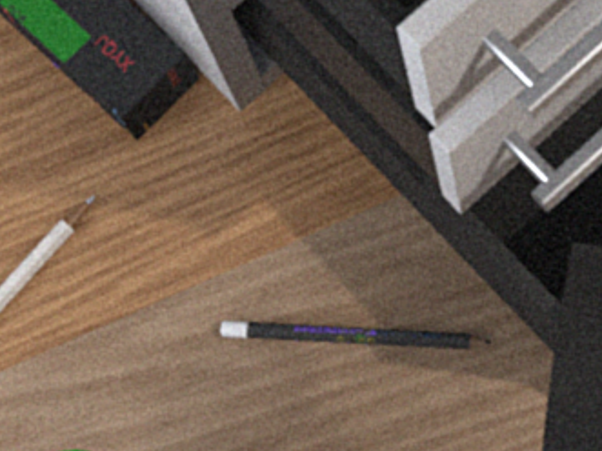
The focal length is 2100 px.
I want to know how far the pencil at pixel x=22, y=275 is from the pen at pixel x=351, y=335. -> 17.1 cm
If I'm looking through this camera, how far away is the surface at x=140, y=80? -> 106.5 cm
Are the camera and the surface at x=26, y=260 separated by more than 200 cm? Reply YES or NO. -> NO
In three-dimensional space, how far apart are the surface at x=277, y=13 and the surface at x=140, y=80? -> 13.0 cm
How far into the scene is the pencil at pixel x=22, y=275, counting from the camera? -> 107.8 cm
